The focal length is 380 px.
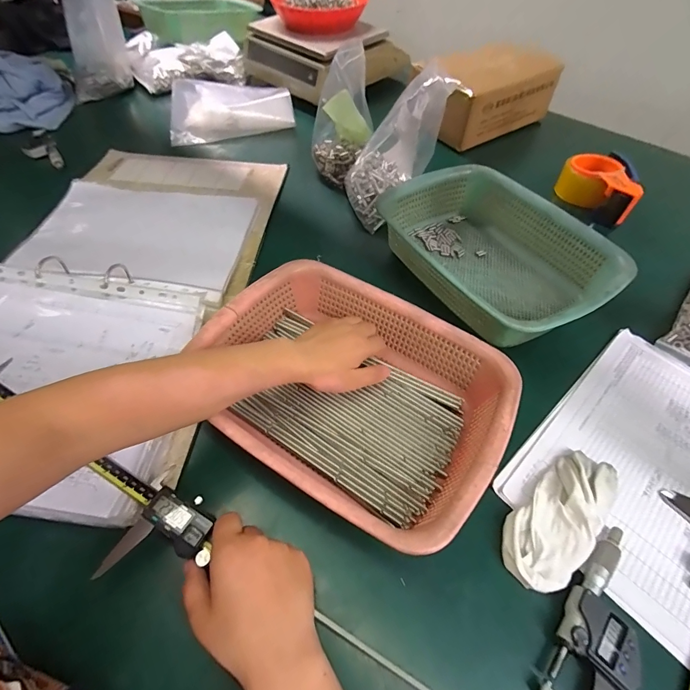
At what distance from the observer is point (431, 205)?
60.4cm

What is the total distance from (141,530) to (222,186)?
0.547 meters

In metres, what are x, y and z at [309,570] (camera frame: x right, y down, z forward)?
(-0.027, 0.169, 0.287)

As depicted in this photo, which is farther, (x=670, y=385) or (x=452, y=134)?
(x=452, y=134)

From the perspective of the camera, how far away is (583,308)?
0.414m

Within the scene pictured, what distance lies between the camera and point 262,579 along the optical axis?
26.8 cm

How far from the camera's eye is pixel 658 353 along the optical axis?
1.547 ft

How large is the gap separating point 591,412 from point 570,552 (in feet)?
0.534

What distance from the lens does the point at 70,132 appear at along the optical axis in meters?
0.767

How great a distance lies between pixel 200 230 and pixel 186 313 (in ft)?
0.604

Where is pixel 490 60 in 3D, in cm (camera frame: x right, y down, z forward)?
(27.2, -53.3, 72.2)

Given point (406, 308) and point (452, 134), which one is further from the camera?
point (452, 134)

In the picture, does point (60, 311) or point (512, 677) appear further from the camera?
point (60, 311)

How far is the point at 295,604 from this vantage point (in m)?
0.261

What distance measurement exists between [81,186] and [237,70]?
1.660ft

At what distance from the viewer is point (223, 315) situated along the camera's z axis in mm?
403

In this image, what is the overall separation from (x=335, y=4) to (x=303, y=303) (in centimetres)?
70.6

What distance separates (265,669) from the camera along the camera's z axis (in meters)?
0.239

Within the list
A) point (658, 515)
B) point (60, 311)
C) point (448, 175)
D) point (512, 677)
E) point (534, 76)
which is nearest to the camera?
point (512, 677)

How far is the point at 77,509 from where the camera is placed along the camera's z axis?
1.062 ft

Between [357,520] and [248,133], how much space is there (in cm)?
76.1

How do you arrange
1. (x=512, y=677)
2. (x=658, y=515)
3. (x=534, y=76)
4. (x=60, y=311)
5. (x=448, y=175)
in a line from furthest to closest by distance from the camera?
1. (x=534, y=76)
2. (x=448, y=175)
3. (x=60, y=311)
4. (x=658, y=515)
5. (x=512, y=677)

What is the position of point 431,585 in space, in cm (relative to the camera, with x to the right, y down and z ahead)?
(7.6, 21.1, 33.7)
